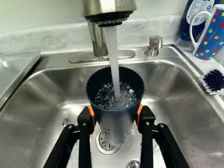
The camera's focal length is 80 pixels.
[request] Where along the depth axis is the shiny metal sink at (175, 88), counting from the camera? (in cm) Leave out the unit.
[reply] 29.8
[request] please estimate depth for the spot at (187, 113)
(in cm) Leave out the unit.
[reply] 25.3
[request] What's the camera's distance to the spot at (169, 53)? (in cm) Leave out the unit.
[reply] 32.2
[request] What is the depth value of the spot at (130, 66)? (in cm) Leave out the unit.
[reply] 31.4
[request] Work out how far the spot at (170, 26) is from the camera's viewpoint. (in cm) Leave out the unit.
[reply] 33.1
